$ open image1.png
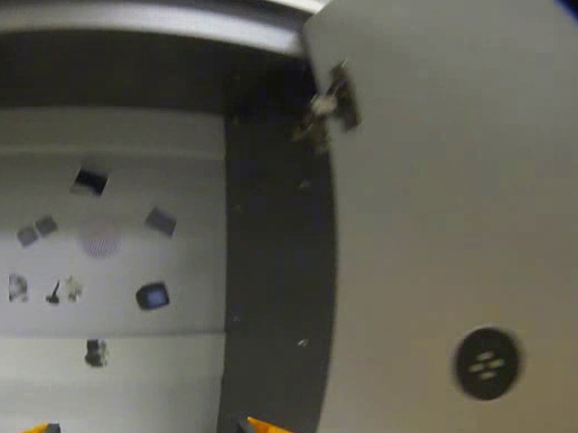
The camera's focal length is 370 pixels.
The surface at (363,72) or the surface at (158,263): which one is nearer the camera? surface at (363,72)
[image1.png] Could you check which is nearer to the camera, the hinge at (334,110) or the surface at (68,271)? hinge at (334,110)
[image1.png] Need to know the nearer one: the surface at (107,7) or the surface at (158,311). surface at (107,7)
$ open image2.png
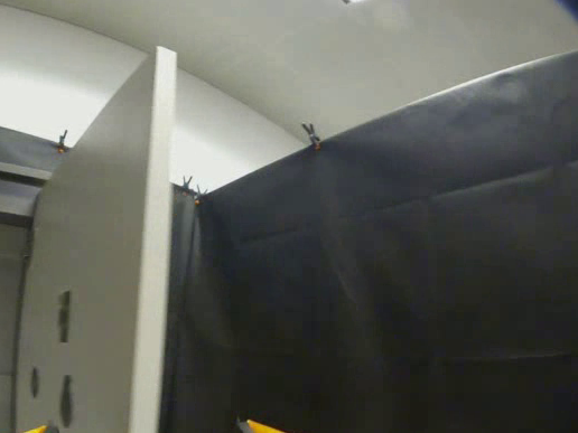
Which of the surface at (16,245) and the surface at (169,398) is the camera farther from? surface at (169,398)
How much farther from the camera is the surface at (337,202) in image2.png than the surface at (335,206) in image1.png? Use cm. 70.6
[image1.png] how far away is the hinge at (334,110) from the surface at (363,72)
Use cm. 4.8
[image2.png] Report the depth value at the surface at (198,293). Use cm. 125.9
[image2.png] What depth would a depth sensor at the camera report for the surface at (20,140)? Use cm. 96.3
